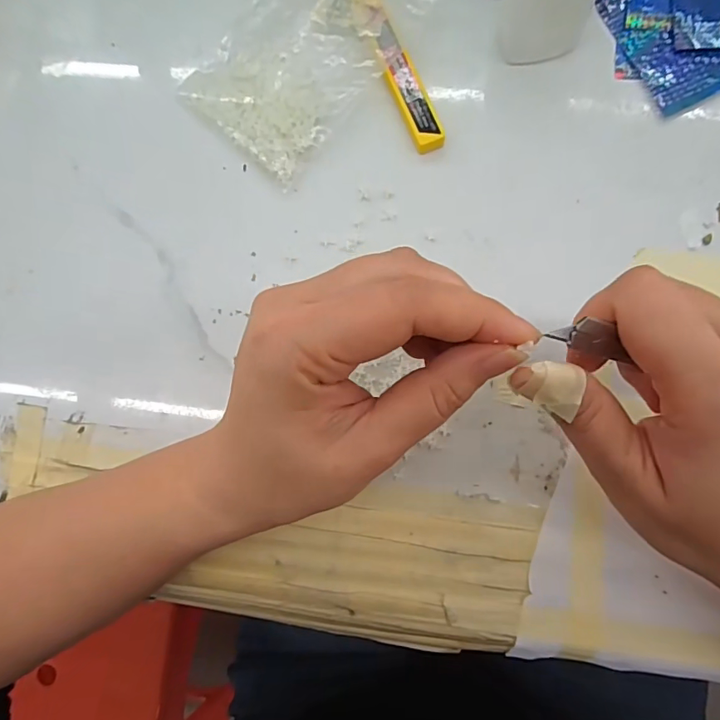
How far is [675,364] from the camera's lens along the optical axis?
0.436 feet

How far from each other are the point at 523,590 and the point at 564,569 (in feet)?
0.071

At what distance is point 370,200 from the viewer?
25.8 cm

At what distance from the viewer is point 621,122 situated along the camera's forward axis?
25.2cm

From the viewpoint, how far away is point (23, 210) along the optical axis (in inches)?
14.37

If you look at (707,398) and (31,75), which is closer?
(707,398)

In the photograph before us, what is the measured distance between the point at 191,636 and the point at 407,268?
1.889ft

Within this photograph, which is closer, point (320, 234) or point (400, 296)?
point (400, 296)

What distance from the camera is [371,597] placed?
219 millimetres

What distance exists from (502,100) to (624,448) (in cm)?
20.2

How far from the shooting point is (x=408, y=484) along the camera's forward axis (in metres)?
0.231

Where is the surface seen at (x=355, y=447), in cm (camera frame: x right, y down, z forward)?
(-0.1, 2.9, 15.2)

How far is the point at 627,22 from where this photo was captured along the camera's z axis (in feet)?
0.857

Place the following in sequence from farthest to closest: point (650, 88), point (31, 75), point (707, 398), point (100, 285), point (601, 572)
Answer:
point (100, 285) > point (31, 75) > point (650, 88) > point (601, 572) > point (707, 398)

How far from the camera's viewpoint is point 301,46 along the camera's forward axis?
0.260 metres

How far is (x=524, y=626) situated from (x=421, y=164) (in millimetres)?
237

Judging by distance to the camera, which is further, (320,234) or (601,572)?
(320,234)

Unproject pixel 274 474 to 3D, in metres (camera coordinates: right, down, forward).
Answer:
(-0.027, 0.037, 0.150)

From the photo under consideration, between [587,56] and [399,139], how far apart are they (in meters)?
0.111

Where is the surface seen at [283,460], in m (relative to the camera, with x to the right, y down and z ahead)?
(-0.024, 0.032, 0.149)

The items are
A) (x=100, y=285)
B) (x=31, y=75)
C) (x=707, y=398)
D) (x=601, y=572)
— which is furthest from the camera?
(x=100, y=285)

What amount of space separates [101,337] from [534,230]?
375 mm

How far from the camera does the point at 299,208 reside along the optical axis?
10.33 inches
